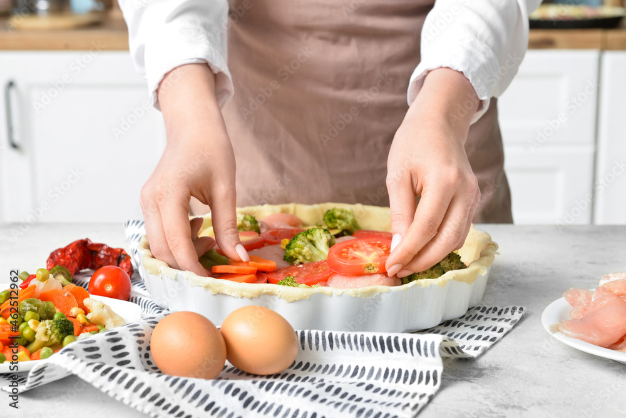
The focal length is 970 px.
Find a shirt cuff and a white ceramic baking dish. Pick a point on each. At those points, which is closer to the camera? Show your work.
Shirt cuff: pixel (466, 64), depth: about 80.5 cm
White ceramic baking dish: pixel (328, 300), depth: about 69.7 cm
Depths: 69.7 < 80.5
Closer: white ceramic baking dish
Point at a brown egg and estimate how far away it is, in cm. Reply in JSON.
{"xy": [259, 340], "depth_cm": 63.6}
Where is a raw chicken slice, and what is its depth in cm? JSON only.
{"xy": [362, 280], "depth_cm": 73.1}
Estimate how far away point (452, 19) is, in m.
0.853
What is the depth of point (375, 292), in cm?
69.2
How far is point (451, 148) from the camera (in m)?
0.738
